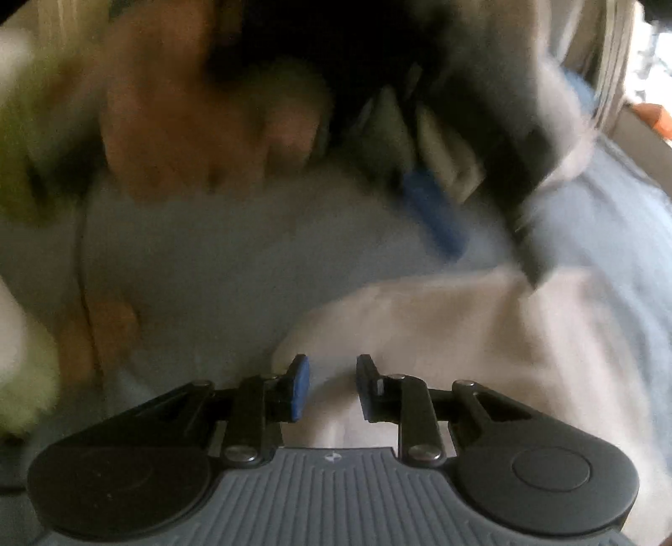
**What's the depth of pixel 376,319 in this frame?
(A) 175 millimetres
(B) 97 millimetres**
(A) 175 millimetres

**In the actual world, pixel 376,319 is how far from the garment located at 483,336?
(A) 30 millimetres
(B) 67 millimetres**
(B) 67 millimetres

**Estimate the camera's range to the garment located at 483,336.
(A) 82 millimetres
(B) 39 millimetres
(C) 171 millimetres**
(C) 171 millimetres

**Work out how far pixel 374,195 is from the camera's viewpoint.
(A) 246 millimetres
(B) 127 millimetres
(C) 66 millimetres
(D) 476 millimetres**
(A) 246 millimetres

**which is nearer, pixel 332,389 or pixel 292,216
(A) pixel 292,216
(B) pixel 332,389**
(B) pixel 332,389

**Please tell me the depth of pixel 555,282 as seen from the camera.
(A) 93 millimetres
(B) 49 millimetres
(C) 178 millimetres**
(C) 178 millimetres

